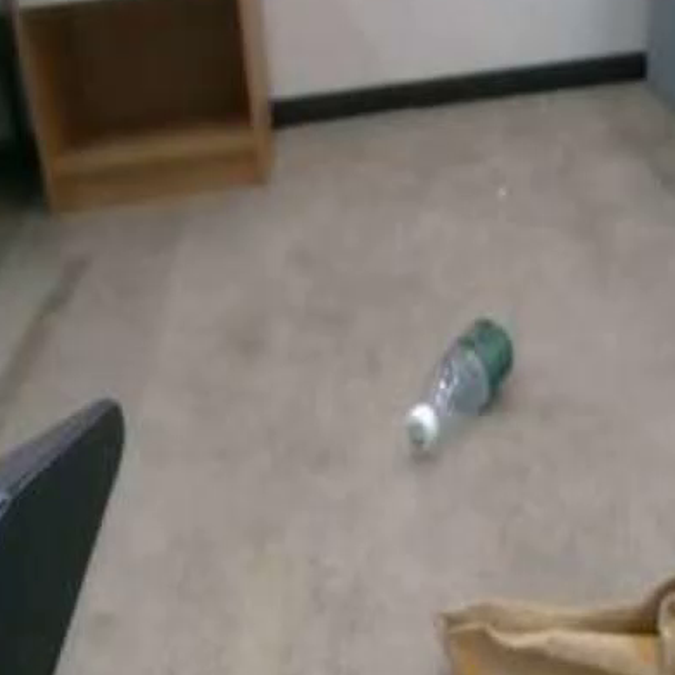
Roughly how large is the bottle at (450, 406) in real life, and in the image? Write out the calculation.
Real span ≈ 14.5 cm
Edges: (419, 453), (503, 328)
Span in the image = √((503 - 419)² + (453 - 328)²) = 151 px
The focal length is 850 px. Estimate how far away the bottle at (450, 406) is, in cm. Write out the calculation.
Depth = focal length × real span / span in the image = 850 × 14.5 / 151 = 81.6 cm
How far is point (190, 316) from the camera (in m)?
1.15
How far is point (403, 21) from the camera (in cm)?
177.3
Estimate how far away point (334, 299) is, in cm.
114.7
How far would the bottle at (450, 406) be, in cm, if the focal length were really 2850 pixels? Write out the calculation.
Depth = focal length × real span / span in the image = 2850 × 14.5 / 151 = 273.7 cm
